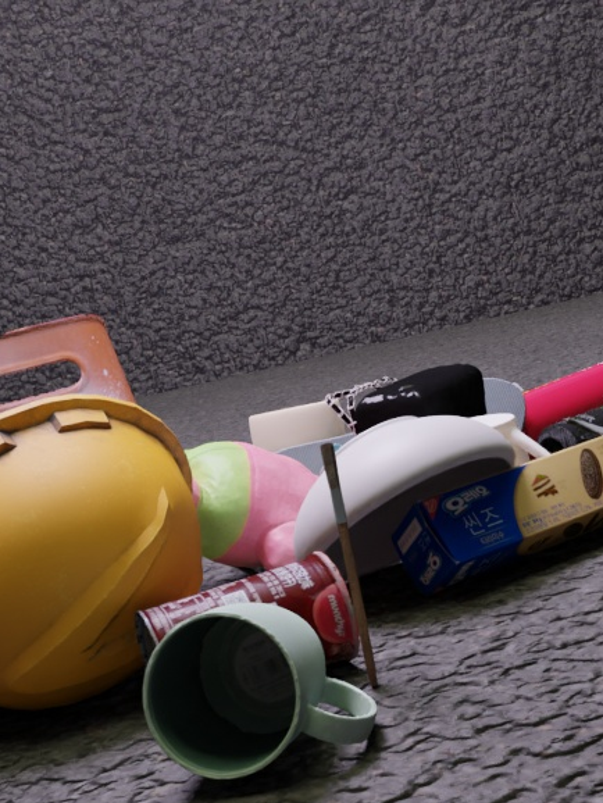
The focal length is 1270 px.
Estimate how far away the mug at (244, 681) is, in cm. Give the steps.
Edges: (142, 703), (376, 703)
Physical size across the view ≈ 12.3 cm
Size in pixels = 376 − 142 = 234 px
Depth = focal length × physical size / size in pixels = 1270 × 12.3 / 234 = 66.8 cm
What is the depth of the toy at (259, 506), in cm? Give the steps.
Edges: (192, 479), (317, 479)
Physical size across the view ≈ 10.1 cm
Size in pixels = 317 − 192 = 125 px
Depth = focal length × physical size / size in pixels = 1270 × 10.1 / 125 = 102.6 cm
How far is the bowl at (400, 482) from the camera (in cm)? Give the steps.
Edges: (301, 560), (471, 419)
Physical size across the view ≈ 16.1 cm
Size in pixels = √((471 − 301)² + (560 − 419)²) = 221 px
Depth = focal length × physical size / size in pixels = 1270 × 16.1 / 221 = 92.5 cm
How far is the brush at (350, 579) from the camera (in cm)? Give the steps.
Edges: (325, 441), (373, 689)
Physical size across the view ≈ 14.5 cm
Size in pixels = √((373 − 325)² + (689 − 441)²) = 253 px
Depth = focal length × physical size / size in pixels = 1270 × 14.5 / 253 = 72.8 cm
